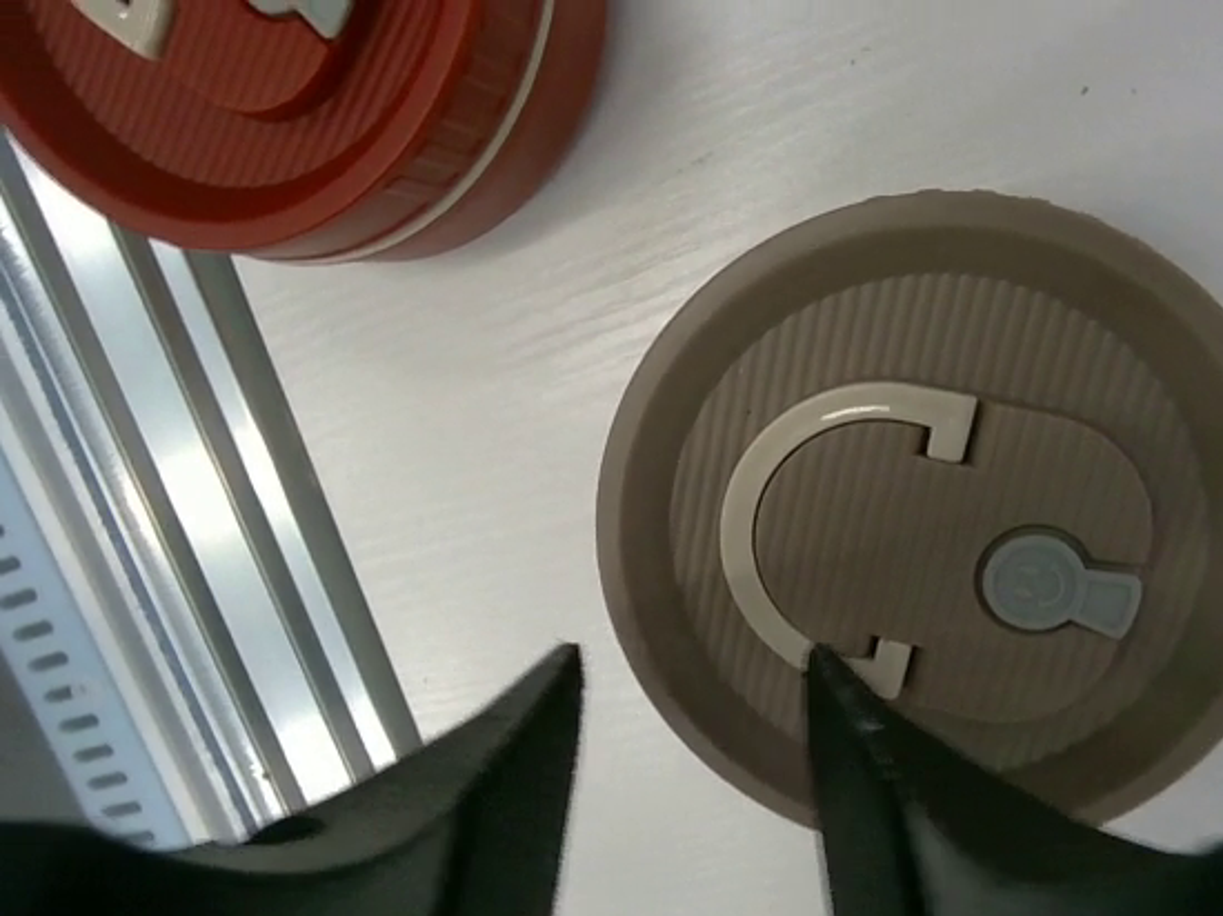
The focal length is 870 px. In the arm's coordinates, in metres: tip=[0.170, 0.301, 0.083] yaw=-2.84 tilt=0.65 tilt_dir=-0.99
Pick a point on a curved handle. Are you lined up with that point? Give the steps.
Curved handle: pixel (741, 514)
Where the gripper would land if lowered vertically: (707, 630)
Gap right in the image ≈ 0.007 m
Gap up in the image ≈ 0.024 m
Image right, in the arm's axes = (cos(yaw), sin(yaw)) = (cos(-2.84), sin(-2.84)) = (-0.955, -0.297)
Image up, in the arm's axes = (-sin(yaw), cos(yaw)) = (0.297, -0.955)
Move = gap right × image right + gap up × image up = 0.007 × (-0.955, -0.297) + 0.024 × (0.297, -0.955) = (0.000, -0.025) m
Goal = tip + move = (0.170, 0.301) + (0.000, -0.025) = (0.170, 0.276) m
Distance to move = √(0.000² + (-0.025)²) = 0.025 m
Lined up (within 0.02 m)? 0.025 ≥ 0.02, so no
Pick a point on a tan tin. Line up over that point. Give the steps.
Tan tin: pixel (1157, 334)
Where the gripper would land if lowered vertically: (707, 630)
Gap right in the image ≈ 0.069 m
Gap up in the image ≈ 0.055 m
Image right, in the arm's axes = (cos(yaw), sin(yaw)) = (cos(-2.84), sin(-2.84)) = (-0.955, -0.297)
Image up, in the arm's axes = (-sin(yaw), cos(yaw)) = (0.297, -0.955)
Move = gap right × image right + gap up × image up = 0.069 × (-0.955, -0.297) + 0.055 × (0.297, -0.955) = (-0.050, -0.073) m
Goal = tip + move = (0.170, 0.301) + (-0.050, -0.073) = (0.120, 0.228) m
Distance to move = √((-0.050)² + (-0.073)²) = 0.088 m
Already lined up (within 0.02 m)? 0.088 ≥ 0.02, so no
